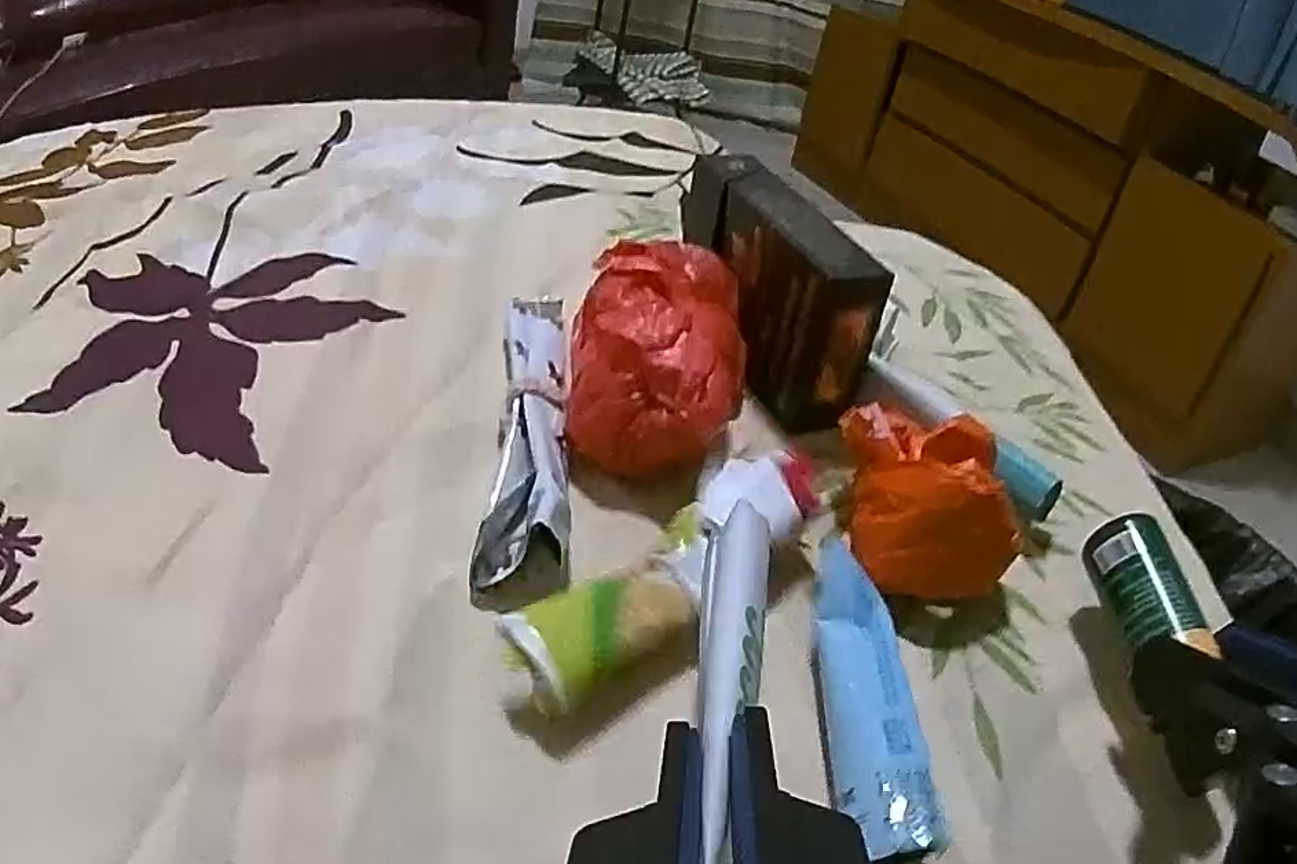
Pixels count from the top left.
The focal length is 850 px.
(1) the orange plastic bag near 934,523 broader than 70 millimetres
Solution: nope
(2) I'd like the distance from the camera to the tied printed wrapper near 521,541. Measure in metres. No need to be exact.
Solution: Roughly 0.18 metres.
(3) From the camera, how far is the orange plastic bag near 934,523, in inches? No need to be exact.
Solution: The depth is 7 inches.
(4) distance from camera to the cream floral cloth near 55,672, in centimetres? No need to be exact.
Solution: The cream floral cloth near 55,672 sits about 14 centimetres away.
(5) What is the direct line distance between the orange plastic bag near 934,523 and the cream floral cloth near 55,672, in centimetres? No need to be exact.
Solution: approx 20 centimetres
